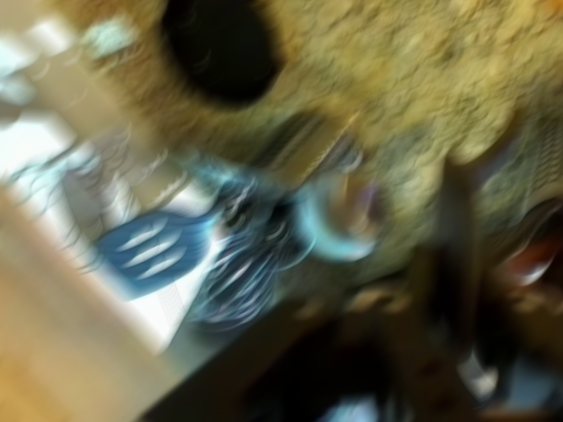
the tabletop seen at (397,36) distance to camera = 0.65 m.
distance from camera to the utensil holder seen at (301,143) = 0.67 m.
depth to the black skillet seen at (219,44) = 0.73 m.
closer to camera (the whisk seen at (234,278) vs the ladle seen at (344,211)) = The ladle.
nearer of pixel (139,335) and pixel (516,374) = Pixel (516,374).
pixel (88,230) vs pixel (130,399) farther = Pixel (88,230).
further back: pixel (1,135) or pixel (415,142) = Pixel (415,142).
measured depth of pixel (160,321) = 0.67 m.
